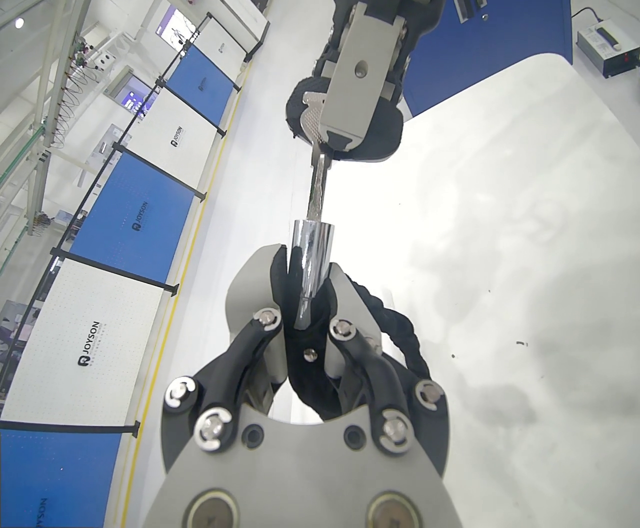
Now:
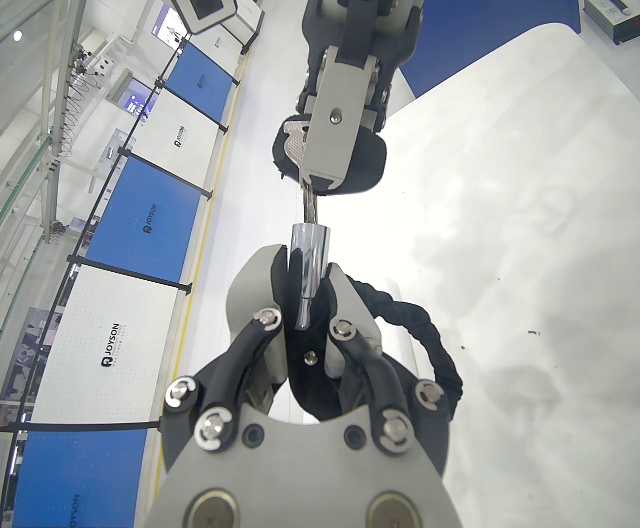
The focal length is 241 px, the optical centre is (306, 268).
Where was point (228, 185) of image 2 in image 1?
[222, 188]
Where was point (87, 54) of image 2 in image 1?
[88, 47]
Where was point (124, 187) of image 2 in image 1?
[115, 182]
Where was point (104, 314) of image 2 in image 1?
[84, 310]
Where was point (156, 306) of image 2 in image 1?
[139, 305]
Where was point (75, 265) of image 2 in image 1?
[57, 258]
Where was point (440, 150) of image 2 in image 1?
[437, 164]
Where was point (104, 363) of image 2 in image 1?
[80, 362]
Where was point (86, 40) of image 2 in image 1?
[89, 33]
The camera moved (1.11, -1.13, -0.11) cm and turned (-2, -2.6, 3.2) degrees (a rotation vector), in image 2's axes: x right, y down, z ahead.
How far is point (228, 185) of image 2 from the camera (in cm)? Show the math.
Match in image 1: (222, 188)
Lens distortion: small
Without the rotation = (222, 188) rotated by (2, 2.6, -3.2) degrees = (229, 184)
Shift in x = 229 - 228 = 1 px, too small to triangulate
Depth by eye ≈ 305.3 cm
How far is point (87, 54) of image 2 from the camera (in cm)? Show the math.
Match in image 1: (88, 47)
Lens distortion: too large to triangulate
Depth by eye ≈ 368.3 cm
